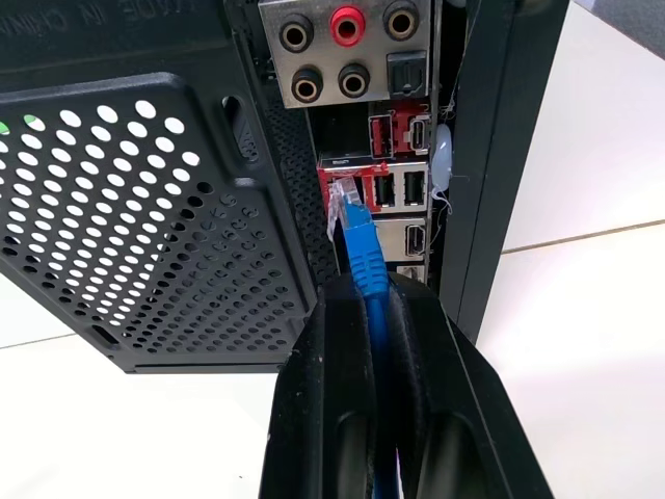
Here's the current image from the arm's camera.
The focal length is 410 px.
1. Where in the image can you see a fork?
I'd need a view that shows the fork, and this one doesn't.
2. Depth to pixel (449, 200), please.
Roughly 5.0 inches
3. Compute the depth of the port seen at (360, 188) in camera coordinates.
Roughly 5.0 inches
